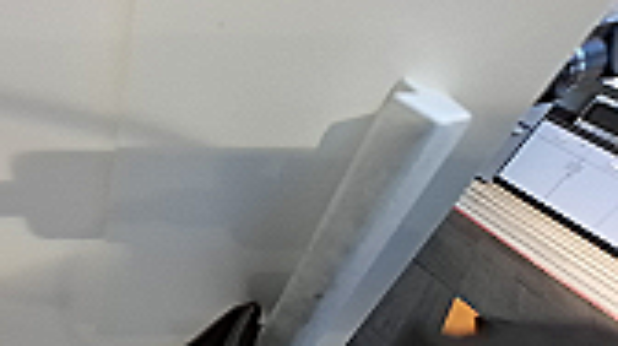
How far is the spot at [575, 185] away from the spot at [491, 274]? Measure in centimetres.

Around 229 centimetres.

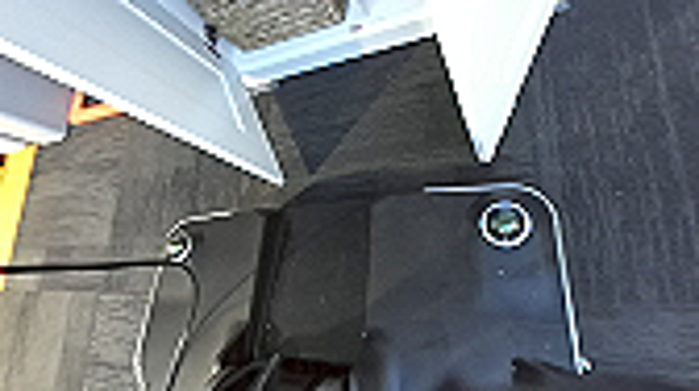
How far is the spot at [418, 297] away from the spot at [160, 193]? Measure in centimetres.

Around 92 centimetres.

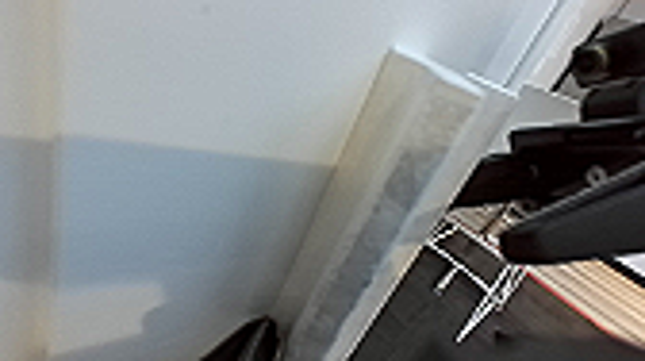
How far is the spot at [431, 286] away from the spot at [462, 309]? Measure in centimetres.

Around 19 centimetres.

